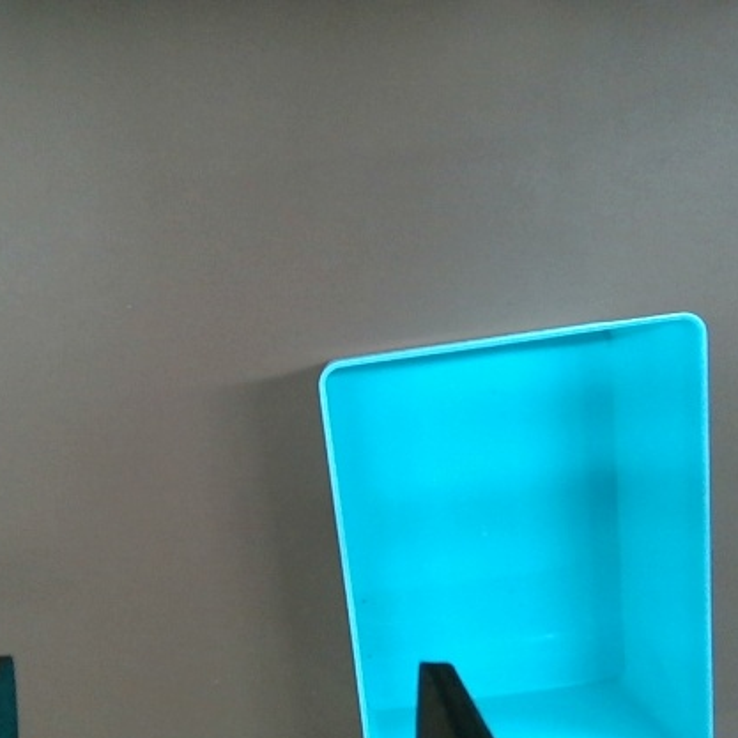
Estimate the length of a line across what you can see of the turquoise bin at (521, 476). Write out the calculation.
Real size ~ 25.7 cm
Opposite edges: (346, 584), (709, 539)
Size in the image = sqrt((709 - 346)**2 + (584 - 539)**2) = 366 px
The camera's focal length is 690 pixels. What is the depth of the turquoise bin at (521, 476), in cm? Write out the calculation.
Distance = focal length * real size / size in the image = 690 * 25.7 / 366 = 48.5 cm
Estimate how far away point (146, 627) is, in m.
0.563
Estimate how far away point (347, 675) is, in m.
0.570
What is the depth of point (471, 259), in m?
0.507
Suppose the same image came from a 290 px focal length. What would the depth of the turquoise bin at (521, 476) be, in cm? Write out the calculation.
Distance = focal length * real size / size in the image = 290 * 25.7 / 366 = 20.4 cm
